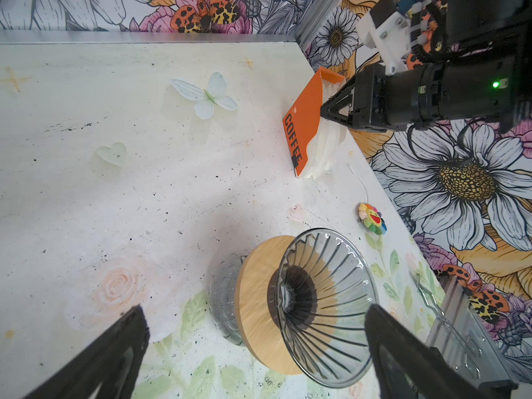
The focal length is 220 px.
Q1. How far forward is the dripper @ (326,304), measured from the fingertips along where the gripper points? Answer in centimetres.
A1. 9.5 cm.

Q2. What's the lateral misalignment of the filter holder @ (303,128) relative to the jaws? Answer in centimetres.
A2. Right: 8.8 cm.

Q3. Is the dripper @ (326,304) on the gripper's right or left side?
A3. Right.

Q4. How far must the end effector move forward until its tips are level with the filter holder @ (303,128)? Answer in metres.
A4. 0.348 m.

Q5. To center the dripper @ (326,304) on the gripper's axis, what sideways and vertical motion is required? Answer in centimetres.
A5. Right: 7.3 cm, down: 11.2 cm.

